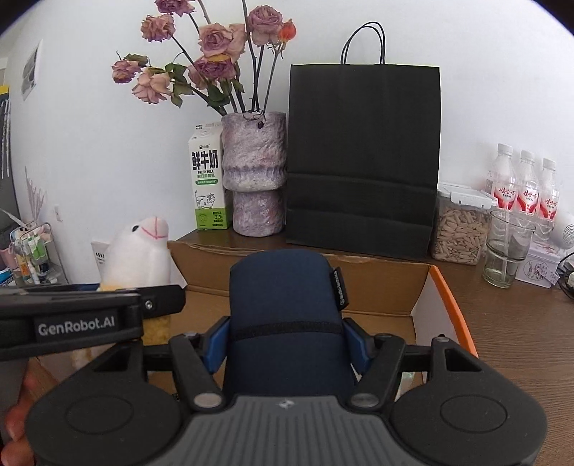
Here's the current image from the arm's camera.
In this photo, does pixel (415, 104) lie less than 69 cm from the point the shot was taken from?
(A) Yes
(B) No
A
is pixel (458, 105) closer than 70 cm to the camera
(A) No
(B) Yes
B
What's the camera depth reading for pixel (431, 222)?
(A) 38.3 cm
(B) 68.0 cm
(C) 120.7 cm
A
Tell me whether pixel (476, 254) is closer to the camera than pixel (84, 246).
(A) Yes
(B) No
A
